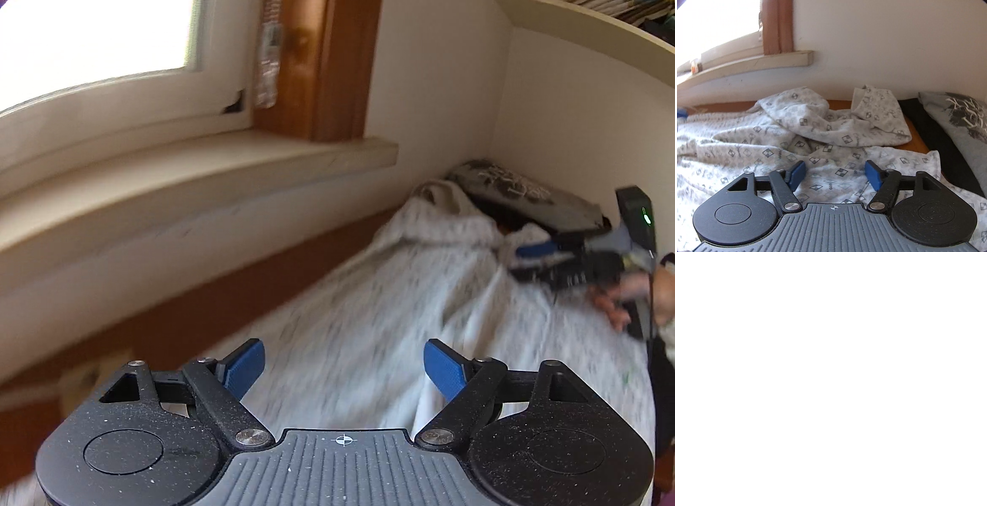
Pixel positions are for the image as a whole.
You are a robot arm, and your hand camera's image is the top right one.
Query: Is pixel column 774, row 174 out past 7 cm from the camera? Return a boolean.
Result: True
Query: Is pixel column 770, row 46 out past 51 cm from the camera? Return a boolean.
Result: False
Query: Is pixel column 930, row 111 out past 10 cm from the camera? Return a boolean.
Result: True
Query: Is pixel column 759, row 43 out past 13 cm from the camera? Return a boolean.
Result: True
Query: Is pixel column 839, row 60 out past 12 cm from the camera? Return a boolean.
Result: True
Query: Is pixel column 949, row 163 out past 9 cm from the camera? Return a boolean.
Result: True
